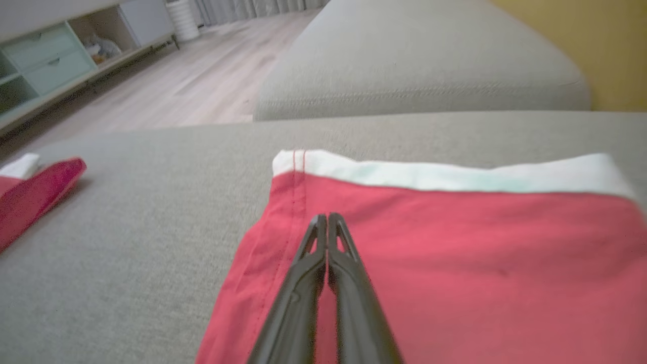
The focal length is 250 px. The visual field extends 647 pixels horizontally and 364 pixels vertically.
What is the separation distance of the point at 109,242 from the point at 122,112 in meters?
1.769

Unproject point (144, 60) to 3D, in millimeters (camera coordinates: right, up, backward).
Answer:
(-1712, 1360, -2322)

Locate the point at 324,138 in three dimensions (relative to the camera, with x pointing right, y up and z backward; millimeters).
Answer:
(0, 61, -234)

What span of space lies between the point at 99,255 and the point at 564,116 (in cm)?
39.0

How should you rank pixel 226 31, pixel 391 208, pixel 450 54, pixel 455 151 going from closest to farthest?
pixel 391 208 < pixel 455 151 < pixel 450 54 < pixel 226 31

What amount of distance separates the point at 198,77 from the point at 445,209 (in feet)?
6.540

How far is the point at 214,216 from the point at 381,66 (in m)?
0.361

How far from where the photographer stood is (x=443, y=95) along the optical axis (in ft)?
1.182

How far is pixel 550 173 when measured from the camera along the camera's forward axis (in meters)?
0.138

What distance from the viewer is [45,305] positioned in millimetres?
143

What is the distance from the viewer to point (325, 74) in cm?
41.7

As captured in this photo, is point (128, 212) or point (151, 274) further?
point (128, 212)

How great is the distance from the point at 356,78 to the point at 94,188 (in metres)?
0.366

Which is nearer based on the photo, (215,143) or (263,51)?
(215,143)

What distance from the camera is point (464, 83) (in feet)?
1.160

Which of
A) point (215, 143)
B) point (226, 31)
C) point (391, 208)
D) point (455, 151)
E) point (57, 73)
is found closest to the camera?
point (391, 208)

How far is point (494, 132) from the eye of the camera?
20.4cm

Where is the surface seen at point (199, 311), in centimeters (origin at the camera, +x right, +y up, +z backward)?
(-6.3, -5.5, -12.5)

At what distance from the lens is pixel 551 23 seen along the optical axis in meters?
0.461

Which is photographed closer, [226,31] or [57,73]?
[57,73]

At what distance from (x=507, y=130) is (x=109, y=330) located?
12.00 inches

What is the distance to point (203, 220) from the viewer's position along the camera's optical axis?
170 millimetres

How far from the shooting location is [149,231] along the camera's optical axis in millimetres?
172
